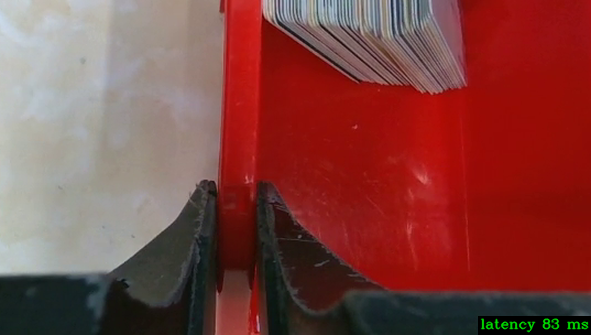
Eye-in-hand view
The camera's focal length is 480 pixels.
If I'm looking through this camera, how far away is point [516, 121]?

Roughly 187 mm.

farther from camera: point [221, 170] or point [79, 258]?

Point [79, 258].

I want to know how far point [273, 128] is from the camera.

Roughly 205 mm.

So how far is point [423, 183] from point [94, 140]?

Roughly 141 mm.

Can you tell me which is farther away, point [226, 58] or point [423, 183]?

Point [423, 183].

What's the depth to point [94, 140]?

Roughly 180 mm.

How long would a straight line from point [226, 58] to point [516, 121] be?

Roughly 117 mm.

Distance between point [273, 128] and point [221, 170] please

Roughly 79 mm.

